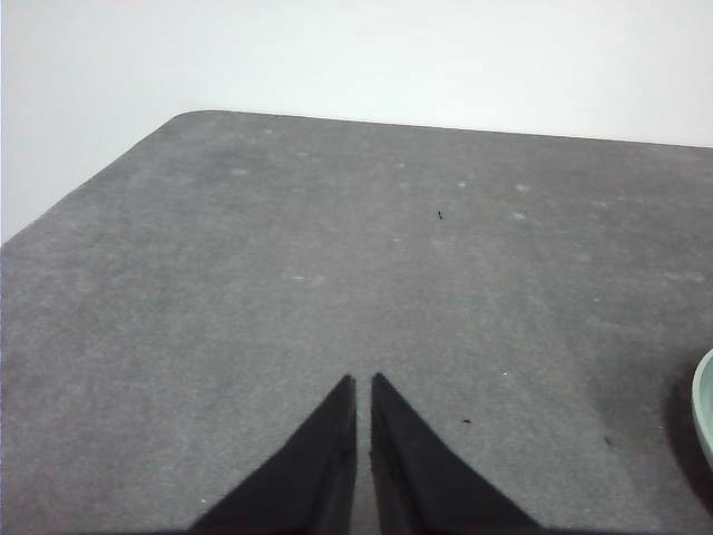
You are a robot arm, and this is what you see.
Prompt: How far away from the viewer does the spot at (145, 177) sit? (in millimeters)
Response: Around 509 millimeters

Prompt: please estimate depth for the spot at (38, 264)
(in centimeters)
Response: Around 37.0 centimeters

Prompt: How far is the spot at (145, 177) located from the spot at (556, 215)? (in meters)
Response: Around 0.407 meters

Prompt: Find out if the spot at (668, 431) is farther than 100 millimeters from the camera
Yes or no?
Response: Yes

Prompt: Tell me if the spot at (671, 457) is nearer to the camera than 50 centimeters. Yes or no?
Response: Yes

